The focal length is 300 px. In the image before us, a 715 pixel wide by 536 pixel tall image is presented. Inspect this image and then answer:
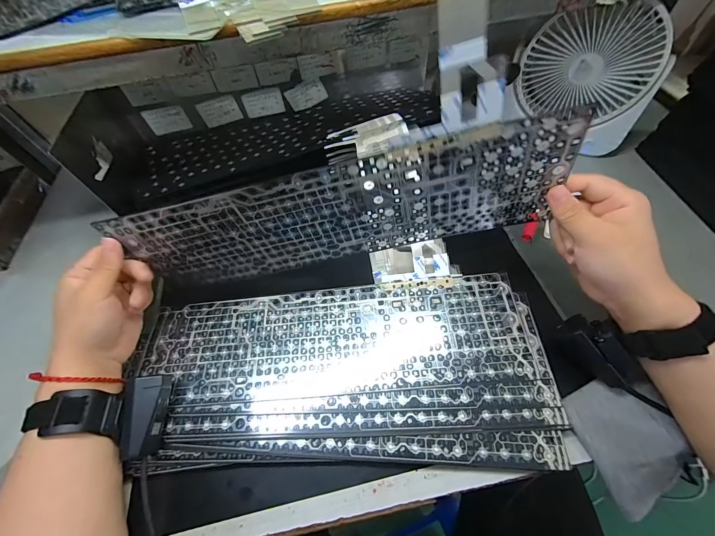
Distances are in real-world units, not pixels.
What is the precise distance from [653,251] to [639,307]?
0.048 metres

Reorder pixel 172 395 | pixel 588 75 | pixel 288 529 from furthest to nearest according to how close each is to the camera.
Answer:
pixel 588 75 > pixel 172 395 > pixel 288 529

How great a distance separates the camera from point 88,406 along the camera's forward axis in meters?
0.266

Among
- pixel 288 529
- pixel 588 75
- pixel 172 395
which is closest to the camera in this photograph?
pixel 288 529

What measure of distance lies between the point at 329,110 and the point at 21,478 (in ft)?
1.702

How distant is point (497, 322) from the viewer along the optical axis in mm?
332

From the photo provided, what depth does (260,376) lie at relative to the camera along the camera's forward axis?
32.4cm

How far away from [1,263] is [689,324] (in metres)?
0.830

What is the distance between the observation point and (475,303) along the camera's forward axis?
1.131ft

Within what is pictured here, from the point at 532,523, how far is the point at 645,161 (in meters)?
0.597

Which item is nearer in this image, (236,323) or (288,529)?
(288,529)

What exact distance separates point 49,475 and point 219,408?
0.127 meters

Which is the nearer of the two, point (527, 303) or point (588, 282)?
point (588, 282)

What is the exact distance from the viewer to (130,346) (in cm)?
32.6

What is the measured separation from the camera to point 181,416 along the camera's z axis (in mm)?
309

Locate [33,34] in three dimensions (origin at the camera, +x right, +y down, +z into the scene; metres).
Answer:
(-0.296, -0.214, 0.275)

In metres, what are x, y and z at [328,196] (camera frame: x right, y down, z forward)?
(-0.026, -0.063, 0.264)

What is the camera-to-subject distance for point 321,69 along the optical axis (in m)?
0.457

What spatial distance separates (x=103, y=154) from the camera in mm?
393

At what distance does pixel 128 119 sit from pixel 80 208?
7.37 inches

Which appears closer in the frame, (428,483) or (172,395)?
(428,483)

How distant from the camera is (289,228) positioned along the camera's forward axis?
295 mm

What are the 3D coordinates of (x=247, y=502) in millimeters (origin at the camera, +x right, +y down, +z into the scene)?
(-102, 218, 279)
